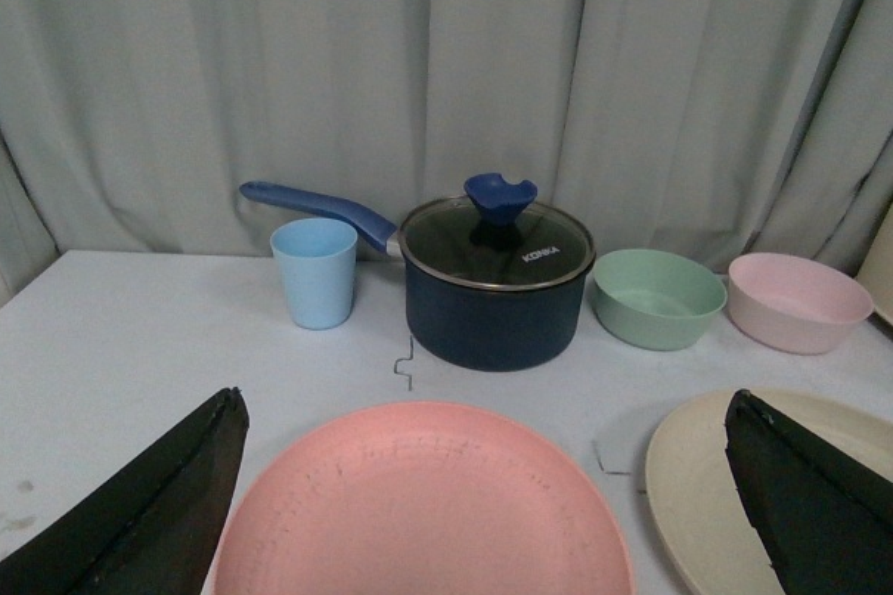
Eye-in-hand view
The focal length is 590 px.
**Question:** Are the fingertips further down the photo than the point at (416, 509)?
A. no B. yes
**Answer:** A. no

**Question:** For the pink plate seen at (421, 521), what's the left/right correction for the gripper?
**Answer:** 0.8 cm to the left.

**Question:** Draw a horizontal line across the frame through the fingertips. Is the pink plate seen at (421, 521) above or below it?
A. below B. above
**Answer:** A. below

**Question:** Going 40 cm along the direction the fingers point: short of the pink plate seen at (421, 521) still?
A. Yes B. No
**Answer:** B. No

